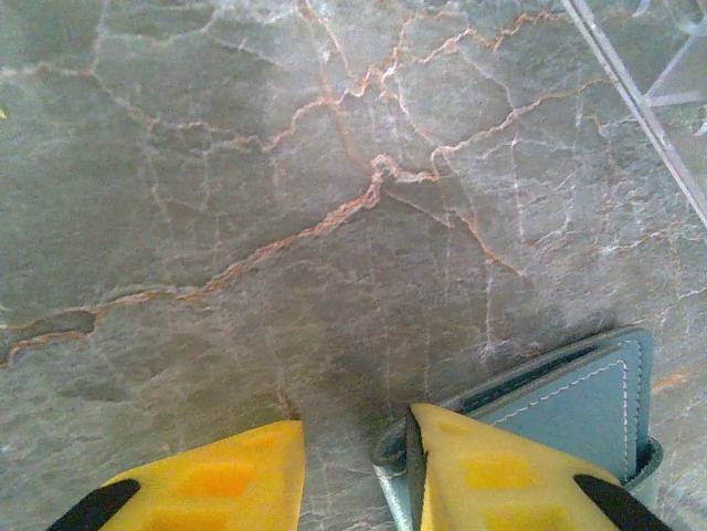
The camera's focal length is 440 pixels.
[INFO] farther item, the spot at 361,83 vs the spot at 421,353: the spot at 421,353
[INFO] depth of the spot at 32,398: 7.1 centimetres
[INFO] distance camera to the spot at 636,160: 10.1 centimetres
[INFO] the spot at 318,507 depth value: 10.5 centimetres
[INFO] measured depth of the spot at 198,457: 7.2 centimetres
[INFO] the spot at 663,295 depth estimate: 12.3 centimetres
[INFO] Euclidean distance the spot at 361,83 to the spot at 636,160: 7.1 centimetres
